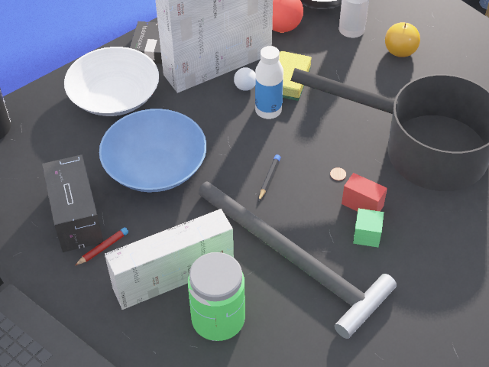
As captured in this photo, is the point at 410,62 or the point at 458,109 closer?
the point at 458,109

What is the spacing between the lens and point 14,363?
1.14 metres

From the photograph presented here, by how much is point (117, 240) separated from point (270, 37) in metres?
0.48

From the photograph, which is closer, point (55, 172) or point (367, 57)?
point (55, 172)

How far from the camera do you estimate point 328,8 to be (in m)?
1.59

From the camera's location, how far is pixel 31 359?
1.15 m

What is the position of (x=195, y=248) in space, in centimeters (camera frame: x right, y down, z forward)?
(-6.8, 9.1, 118.1)

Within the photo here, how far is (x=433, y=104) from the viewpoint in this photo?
1421 millimetres

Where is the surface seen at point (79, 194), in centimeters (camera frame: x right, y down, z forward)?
(-24.3, 1.6, 125.1)

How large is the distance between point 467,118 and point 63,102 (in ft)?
2.26

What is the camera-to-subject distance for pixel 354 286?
4.045 feet

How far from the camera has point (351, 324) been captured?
116.5 centimetres

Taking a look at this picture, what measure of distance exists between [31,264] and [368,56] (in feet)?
2.31

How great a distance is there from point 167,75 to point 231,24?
14.9cm

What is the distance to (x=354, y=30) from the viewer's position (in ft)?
5.11

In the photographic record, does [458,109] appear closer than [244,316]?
No

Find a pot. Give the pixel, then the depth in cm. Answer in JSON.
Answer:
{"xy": [432, 123], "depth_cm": 142.9}

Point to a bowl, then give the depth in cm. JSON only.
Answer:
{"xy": [111, 81], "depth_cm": 149.6}

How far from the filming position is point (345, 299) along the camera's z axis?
1.20 m
